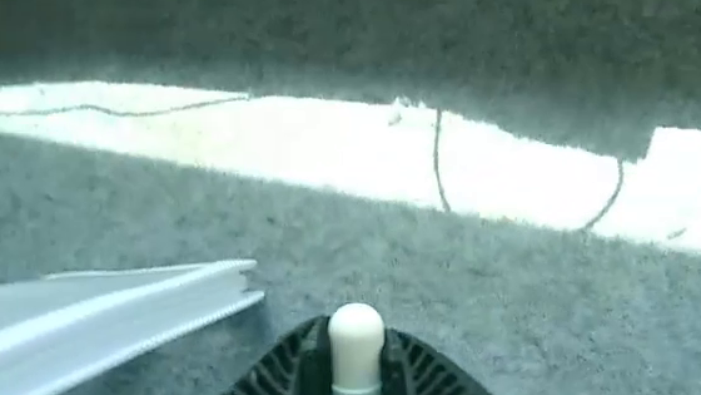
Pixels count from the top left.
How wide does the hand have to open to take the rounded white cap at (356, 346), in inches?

0.4 in

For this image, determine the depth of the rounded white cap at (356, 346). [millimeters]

119 mm

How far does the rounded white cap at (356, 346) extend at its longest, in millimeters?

18 mm

